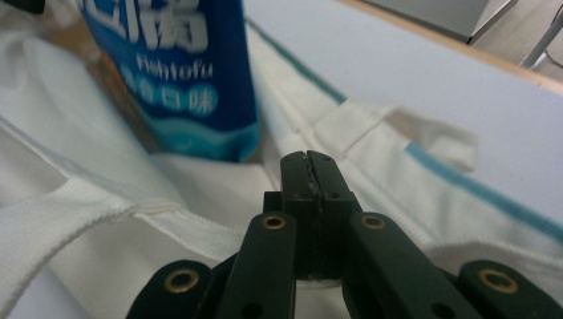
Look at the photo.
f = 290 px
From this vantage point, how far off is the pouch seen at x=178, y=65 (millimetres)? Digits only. 133
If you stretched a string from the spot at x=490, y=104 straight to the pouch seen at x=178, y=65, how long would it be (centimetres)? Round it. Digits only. 30
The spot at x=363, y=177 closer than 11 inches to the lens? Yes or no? yes
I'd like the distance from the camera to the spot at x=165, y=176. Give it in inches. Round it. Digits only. 8
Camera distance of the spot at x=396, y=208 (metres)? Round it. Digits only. 0.21
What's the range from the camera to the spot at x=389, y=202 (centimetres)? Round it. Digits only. 21
